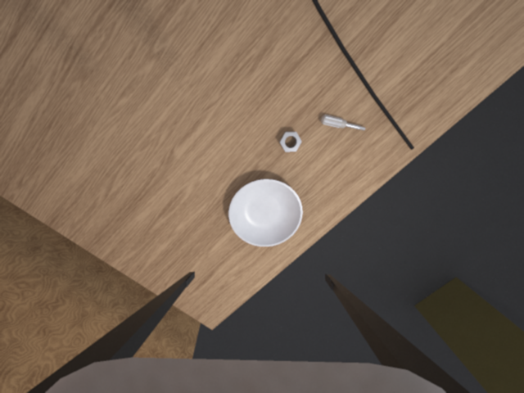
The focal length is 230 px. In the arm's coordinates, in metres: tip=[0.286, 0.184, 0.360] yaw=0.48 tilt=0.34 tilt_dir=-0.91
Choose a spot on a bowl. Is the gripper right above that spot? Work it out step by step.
Bowl: pixel (265, 213)
Spot straight below the gripper: (253, 168)
Gap right in the picture ≈ 0.024 m
Gap up in the picture ≈ -0.087 m
Picture right, in the arm's axes = (cos(yaw), sin(yaw)) = (cos(0.48), sin(0.48)) = (0.887, 0.462)
Picture up, in the arm's axes = (-sin(yaw), cos(yaw)) = (-0.462, 0.887)
Move = gap right · picture right + gap up · picture up = 0.024 · (0.887, 0.462) + (-0.087) · (-0.462, 0.887) = (0.061, -0.066) m
Goal = tip + move = (0.286, 0.184) + (0.061, -0.066) = (0.347, 0.118) m
Distance to move = √(0.061² + (-0.066)²) = 0.090 m
Lined up (within 0.02 m)? 0.090 ≥ 0.02, so no
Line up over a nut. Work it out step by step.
Nut: pixel (295, 143)
Spot straight below the gripper: (253, 168)
Gap right in the picture ≈ 0.071 m
Gap up in the picture ≈ 0.048 m
Picture right, in the arm's axes = (cos(yaw), sin(yaw)) = (cos(0.48), sin(0.48)) = (0.887, 0.462)
Picture up, in the arm's axes = (-sin(yaw), cos(yaw)) = (-0.462, 0.887)
Move = gap right · picture right + gap up · picture up = 0.071 · (0.887, 0.462) + 0.048 · (-0.462, 0.887) = (0.041, 0.075) m
Goal = tip + move = (0.286, 0.184) + (0.041, 0.075) = (0.327, 0.259) m
Distance to move = √(0.041² + 0.075²) = 0.085 m
Lined up to begin with (within 0.02 m)? 0.085 ≥ 0.02, so no
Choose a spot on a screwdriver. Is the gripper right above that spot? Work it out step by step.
Screwdriver: pixel (338, 123)
Spot straight below the gripper: (253, 168)
Gap right in the picture ≈ 0.140 m
Gap up in the picture ≈ 0.082 m
Picture right, in the arm's axes = (cos(yaw), sin(yaw)) = (cos(0.48), sin(0.48)) = (0.887, 0.462)
Picture up, in the arm's axes = (-sin(yaw), cos(yaw)) = (-0.462, 0.887)
Move = gap right · picture right + gap up · picture up = 0.140 · (0.887, 0.462) + 0.082 · (-0.462, 0.887) = (0.086, 0.137) m
Goal = tip + move = (0.286, 0.184) + (0.086, 0.137) = (0.372, 0.321) m
Distance to move = √(0.086² + 0.137²) = 0.162 m
Lined up (within 0.02 m)? 0.162 ≥ 0.02, so no
